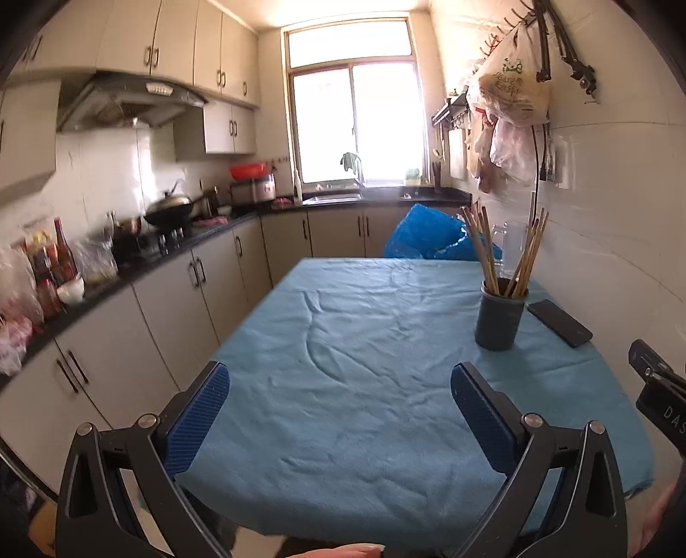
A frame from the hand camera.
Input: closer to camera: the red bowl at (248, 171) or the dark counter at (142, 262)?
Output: dark counter
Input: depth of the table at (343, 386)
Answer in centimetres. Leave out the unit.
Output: 34.2
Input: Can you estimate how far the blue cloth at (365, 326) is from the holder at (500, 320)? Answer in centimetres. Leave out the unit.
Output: 23.8
